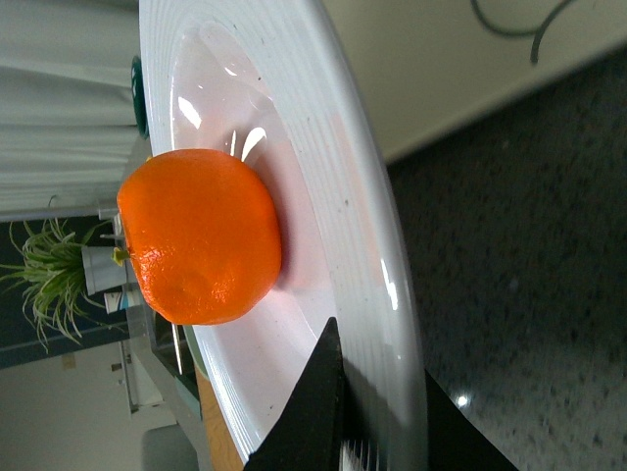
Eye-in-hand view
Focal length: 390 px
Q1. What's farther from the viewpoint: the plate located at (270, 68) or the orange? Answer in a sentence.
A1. I'd go with the orange.

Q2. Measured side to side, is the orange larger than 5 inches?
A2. no

